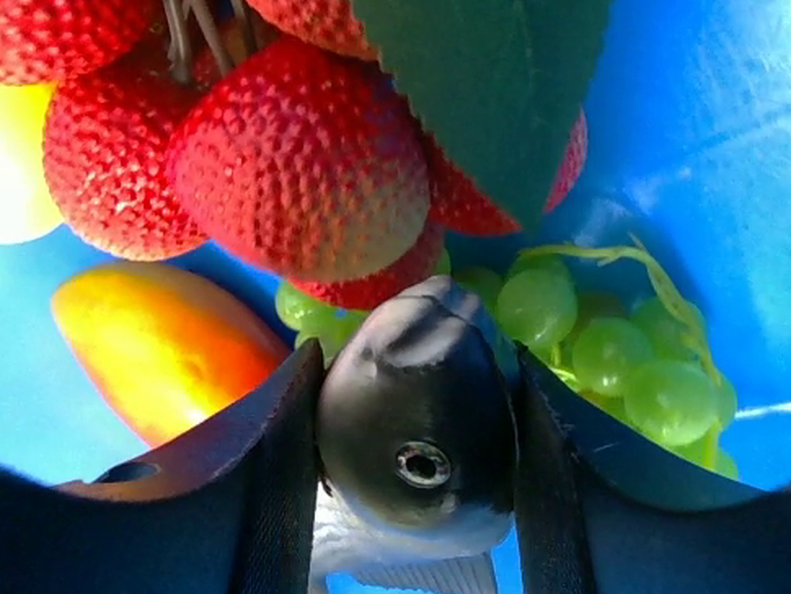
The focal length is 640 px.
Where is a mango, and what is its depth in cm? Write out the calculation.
Location: (159, 341)
Edge pixels: (92, 381), (223, 290)
Size in pixels = sqrt((223 - 92)**2 + (381 - 290)**2) = 160 px
True size ~ 5.5 cm
Distance = focal length * true size / size in pixels = 640 * 5.5 / 160 = 22.0 cm
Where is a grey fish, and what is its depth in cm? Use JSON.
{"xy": [411, 433], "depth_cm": 10.6}
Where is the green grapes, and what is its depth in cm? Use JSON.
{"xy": [631, 369], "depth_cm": 14.6}
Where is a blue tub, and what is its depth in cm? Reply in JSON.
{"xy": [770, 155], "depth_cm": 13.5}
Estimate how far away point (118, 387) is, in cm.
21.0
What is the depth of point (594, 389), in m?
0.15
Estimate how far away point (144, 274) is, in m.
0.21
